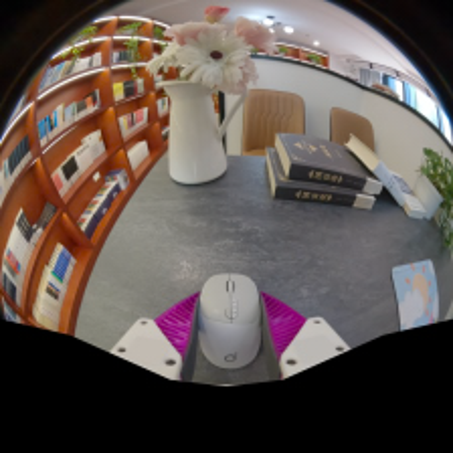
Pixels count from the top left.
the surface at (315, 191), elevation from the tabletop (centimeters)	2.4
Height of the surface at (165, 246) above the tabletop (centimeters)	0.0
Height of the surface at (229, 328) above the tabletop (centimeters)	6.8
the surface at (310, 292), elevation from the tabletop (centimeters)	0.0
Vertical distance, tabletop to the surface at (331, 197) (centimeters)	1.7
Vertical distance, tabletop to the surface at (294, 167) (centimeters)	5.8
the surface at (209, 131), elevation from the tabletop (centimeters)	9.9
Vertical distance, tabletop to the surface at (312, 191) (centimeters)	2.3
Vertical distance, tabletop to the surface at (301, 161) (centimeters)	6.6
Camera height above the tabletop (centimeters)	20.1
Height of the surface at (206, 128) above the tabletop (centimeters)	10.7
